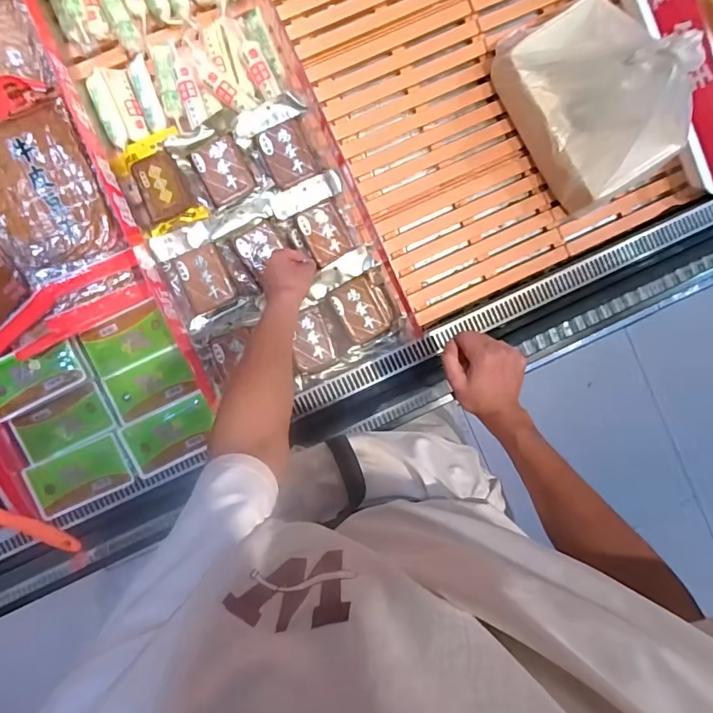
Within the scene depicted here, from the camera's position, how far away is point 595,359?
1687mm

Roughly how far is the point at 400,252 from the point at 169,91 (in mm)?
478

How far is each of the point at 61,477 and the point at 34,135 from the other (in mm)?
510

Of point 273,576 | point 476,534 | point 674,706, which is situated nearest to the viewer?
point 674,706

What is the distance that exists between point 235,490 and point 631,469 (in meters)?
1.819

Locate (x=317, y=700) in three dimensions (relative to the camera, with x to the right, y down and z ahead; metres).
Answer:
(-0.017, 0.143, 0.197)

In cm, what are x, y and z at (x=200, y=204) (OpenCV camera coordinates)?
(-25.8, -25.3, 74.3)

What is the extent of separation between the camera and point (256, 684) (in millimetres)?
210

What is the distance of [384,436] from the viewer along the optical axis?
0.572 metres

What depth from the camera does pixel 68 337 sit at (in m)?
0.695

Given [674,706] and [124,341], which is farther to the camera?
[124,341]

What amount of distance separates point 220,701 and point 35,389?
0.650 meters

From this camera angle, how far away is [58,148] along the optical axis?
0.650 m

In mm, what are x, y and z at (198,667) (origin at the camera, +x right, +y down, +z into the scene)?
(-73, 143, 216)

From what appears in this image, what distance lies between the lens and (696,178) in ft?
2.811

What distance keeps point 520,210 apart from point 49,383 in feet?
2.811

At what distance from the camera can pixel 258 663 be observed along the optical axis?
0.723 feet

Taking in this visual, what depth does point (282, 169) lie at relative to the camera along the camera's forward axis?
2.448 feet

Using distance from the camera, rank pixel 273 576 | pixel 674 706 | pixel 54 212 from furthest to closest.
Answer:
pixel 54 212 > pixel 273 576 > pixel 674 706

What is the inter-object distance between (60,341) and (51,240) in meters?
0.153

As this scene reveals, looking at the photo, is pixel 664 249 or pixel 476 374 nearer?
pixel 476 374

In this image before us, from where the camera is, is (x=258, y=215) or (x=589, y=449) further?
(x=589, y=449)

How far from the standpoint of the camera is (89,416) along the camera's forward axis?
73.0cm
